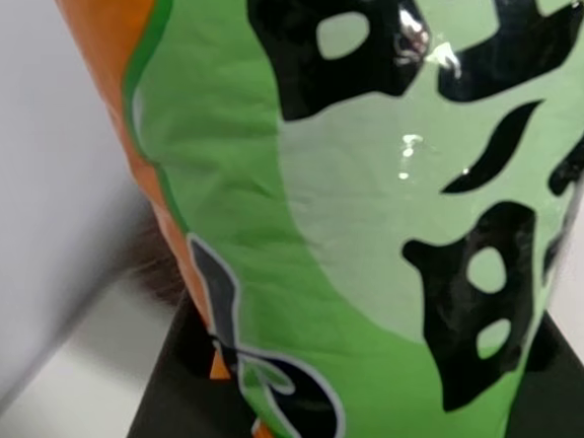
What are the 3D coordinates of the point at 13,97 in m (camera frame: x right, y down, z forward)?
(-0.140, -0.061, 0.327)

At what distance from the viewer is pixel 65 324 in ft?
1.402

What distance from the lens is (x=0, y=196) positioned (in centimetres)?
34.2

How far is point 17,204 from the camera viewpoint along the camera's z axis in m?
0.358

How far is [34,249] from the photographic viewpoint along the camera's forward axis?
1.256 feet

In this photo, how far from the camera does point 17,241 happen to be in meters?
0.367

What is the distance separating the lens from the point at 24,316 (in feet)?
1.296

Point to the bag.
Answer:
(385, 162)

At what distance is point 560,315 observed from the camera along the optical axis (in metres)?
0.427

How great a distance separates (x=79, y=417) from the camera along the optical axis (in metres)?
0.387
